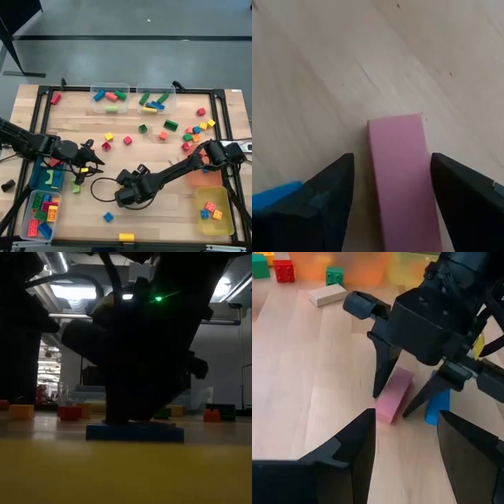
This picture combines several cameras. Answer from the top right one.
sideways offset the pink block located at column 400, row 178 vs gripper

right by 1 millimetre

